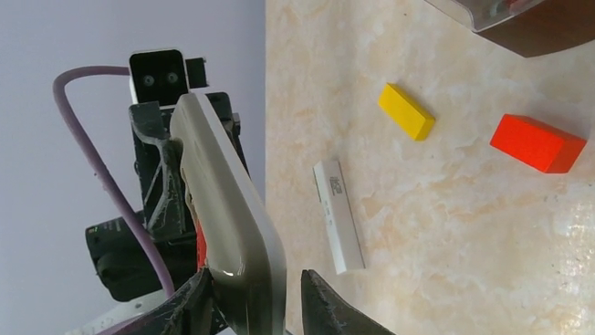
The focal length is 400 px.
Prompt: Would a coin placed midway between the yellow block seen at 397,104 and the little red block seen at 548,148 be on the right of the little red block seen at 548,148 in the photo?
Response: no

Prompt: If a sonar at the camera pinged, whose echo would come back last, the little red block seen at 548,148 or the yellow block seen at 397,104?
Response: the yellow block

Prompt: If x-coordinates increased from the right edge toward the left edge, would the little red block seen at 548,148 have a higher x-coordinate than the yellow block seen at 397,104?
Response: no

